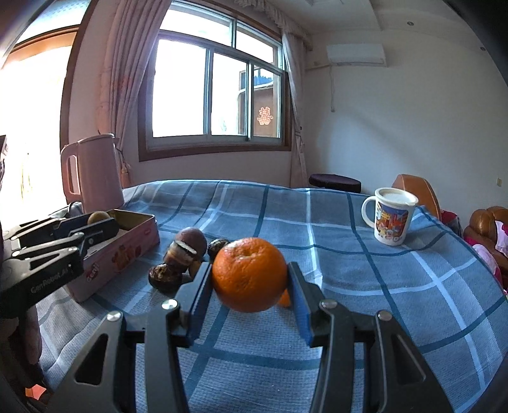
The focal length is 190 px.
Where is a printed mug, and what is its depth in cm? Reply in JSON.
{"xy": [396, 205], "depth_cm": 27.7}
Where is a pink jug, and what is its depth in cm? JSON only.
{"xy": [99, 192], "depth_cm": 41.0}
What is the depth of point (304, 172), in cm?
247.6
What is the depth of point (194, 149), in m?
1.408
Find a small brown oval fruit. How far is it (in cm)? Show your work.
Position in the image: (191, 235)
Opposite edges: (180, 230), (206, 248)
Size in the image = √((206 - 180)² + (248 - 230)²) = 32 px
Actual size ≈ 4.4 cm
Depth = focal length × actual size / size in the image = 190 × 4.4 / 32 = 26.1 cm
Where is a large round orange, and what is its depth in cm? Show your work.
Position in the image: (249, 270)
Opposite edges: (212, 274), (287, 274)
Size in the image = 287 - 212 = 75 px
Actual size ≈ 4.2 cm
Depth = focal length × actual size / size in the image = 190 × 4.2 / 75 = 10.6 cm
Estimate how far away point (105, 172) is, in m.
0.412
